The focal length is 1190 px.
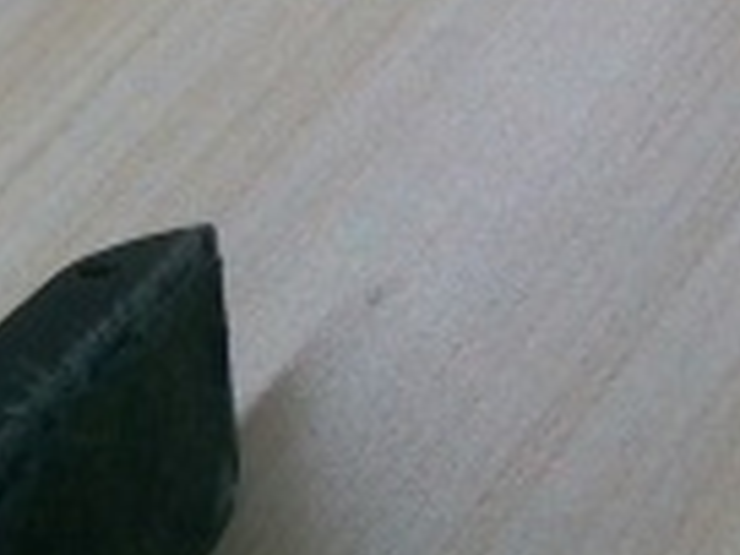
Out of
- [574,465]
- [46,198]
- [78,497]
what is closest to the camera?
[78,497]

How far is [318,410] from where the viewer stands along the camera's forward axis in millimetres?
109

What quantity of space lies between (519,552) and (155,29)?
68mm

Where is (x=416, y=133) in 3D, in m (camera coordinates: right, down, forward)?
(0.005, -0.015, 0.120)

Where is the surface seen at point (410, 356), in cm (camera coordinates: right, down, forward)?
(0.4, 0.7, 11.0)

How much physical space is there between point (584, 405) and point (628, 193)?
2.2 centimetres

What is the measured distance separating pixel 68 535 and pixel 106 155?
0.199 ft

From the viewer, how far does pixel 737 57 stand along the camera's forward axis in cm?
11.8

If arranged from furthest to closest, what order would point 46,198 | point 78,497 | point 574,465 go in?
1. point 46,198
2. point 574,465
3. point 78,497

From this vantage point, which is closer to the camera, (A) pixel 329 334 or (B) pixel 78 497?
(B) pixel 78 497

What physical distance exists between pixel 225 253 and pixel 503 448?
33 millimetres

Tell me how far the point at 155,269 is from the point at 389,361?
31 millimetres

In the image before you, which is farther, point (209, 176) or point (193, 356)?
point (209, 176)

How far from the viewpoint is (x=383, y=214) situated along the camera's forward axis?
117 millimetres

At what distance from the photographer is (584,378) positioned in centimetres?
10.6

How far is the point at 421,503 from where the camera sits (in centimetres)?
10.4

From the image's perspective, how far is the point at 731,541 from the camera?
98 mm

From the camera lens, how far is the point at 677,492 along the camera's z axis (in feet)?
0.33

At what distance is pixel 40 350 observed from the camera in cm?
7.5

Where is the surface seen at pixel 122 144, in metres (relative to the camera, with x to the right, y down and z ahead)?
(-0.024, -0.014, 0.125)

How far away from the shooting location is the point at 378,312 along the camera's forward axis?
112 millimetres

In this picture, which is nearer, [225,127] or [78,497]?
[78,497]

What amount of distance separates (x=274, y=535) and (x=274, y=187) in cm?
3.4
